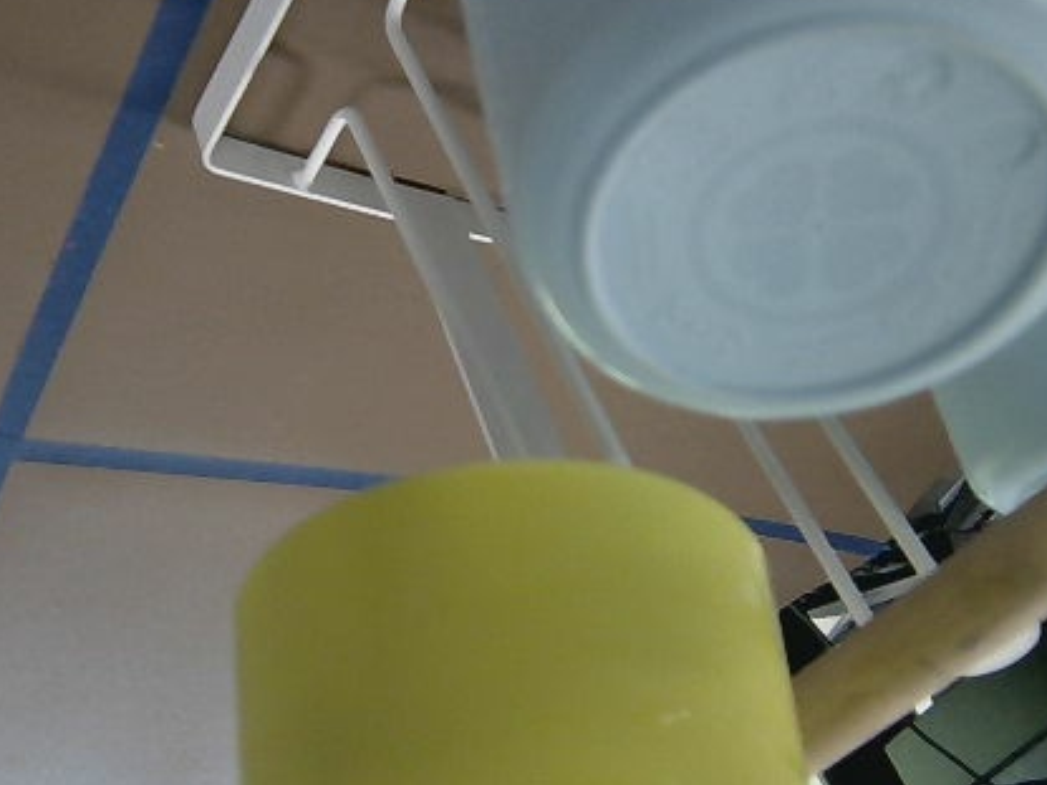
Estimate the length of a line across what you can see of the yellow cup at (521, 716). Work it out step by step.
True size: about 5.7 cm
Opposite edges: (240, 716), (793, 716)
Apparent size = 793 - 240 = 553 px
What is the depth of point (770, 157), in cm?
10.1
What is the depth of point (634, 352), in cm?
11.7
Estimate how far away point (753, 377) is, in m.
0.119
